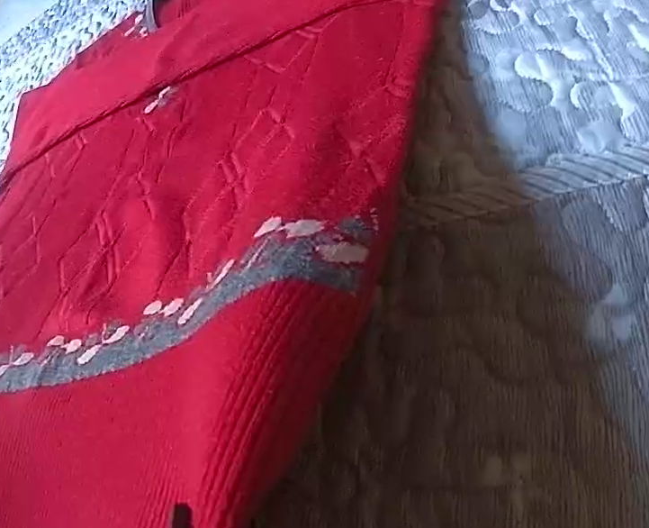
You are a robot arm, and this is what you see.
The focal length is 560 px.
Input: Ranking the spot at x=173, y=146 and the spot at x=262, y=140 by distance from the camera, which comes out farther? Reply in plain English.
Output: Looking at the spot at x=173, y=146 and the spot at x=262, y=140, the one further back is the spot at x=173, y=146.
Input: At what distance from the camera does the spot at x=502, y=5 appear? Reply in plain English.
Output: From where the picture was taken, the spot at x=502, y=5 is about 27.8 centimeters away.
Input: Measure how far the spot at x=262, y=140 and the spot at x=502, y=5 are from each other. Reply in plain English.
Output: The segment joining the spot at x=262, y=140 and the spot at x=502, y=5 has a length of 15.9 centimeters.
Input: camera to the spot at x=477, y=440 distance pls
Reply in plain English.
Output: The distance from the camera to the spot at x=477, y=440 comes out to 18.1 centimeters.
